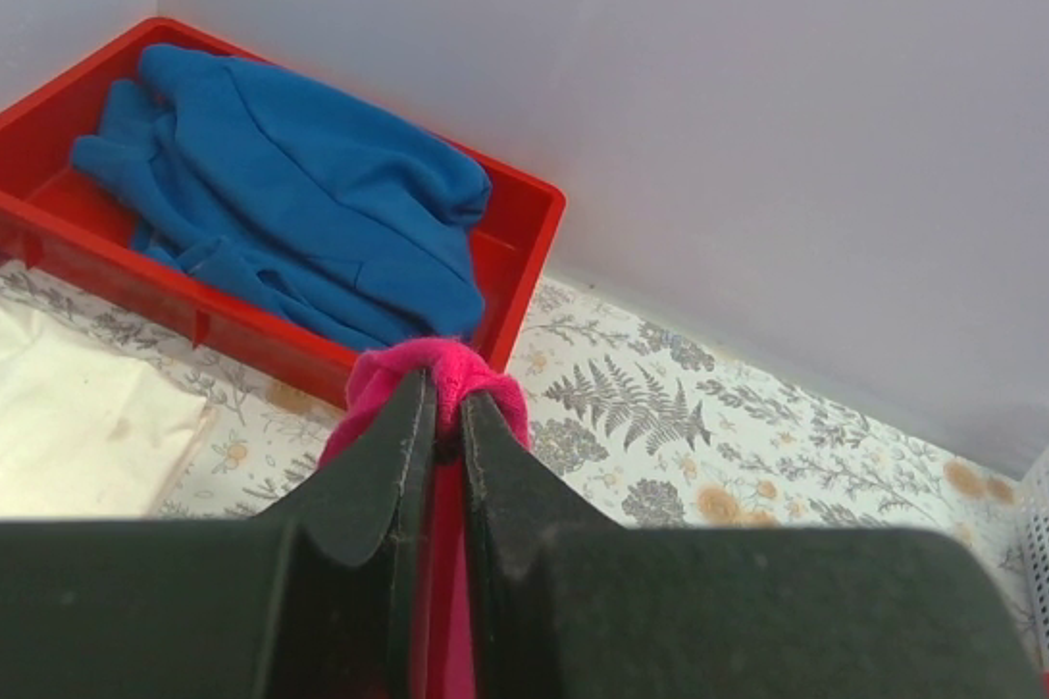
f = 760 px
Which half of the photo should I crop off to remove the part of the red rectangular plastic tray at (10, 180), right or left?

left

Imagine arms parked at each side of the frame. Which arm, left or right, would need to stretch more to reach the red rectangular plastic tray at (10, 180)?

right

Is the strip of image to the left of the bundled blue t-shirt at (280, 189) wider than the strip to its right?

no

